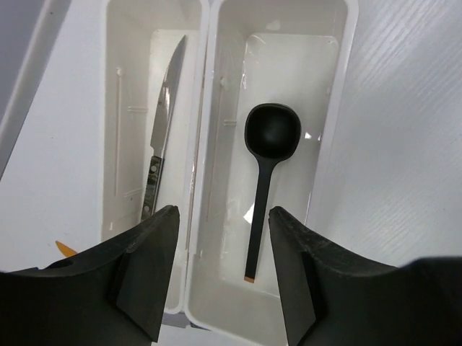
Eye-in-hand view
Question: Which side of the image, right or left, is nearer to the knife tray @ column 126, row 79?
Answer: left

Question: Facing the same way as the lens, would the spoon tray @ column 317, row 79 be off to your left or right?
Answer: right

